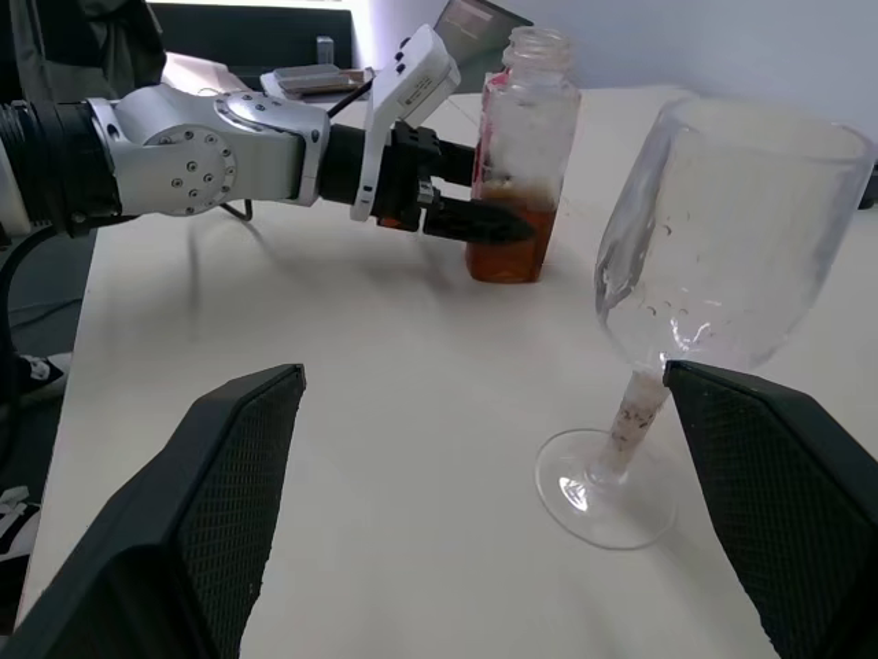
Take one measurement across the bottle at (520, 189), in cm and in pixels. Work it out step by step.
True size: about 15.9 cm
Edge pixels: (509, 283), (540, 29)
Size in the image = sqrt((540 - 509)^2 + (283 - 29)^2) = 256 px
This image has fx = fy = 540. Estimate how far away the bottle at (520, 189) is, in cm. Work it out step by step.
Distance = focal length * true size / size in the image = 540 * 15.9 / 256 = 33.5 cm
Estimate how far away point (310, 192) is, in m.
0.333
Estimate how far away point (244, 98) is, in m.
0.314
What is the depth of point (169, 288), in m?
0.360
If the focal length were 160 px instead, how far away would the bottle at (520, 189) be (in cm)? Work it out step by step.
Distance = focal length * true size / size in the image = 160 * 15.9 / 256 = 9.9 cm
